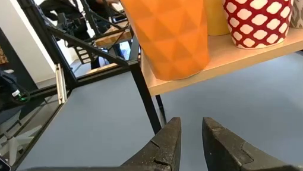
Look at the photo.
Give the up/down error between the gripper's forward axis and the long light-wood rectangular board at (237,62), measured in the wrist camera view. 0.6 inches up
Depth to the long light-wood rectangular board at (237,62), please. 8.6 inches
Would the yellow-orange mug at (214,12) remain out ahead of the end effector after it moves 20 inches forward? no
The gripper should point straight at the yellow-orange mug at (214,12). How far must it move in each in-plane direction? 1.7 inches right, then 2.8 inches up
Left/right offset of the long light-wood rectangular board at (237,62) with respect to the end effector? 2.2 inches right
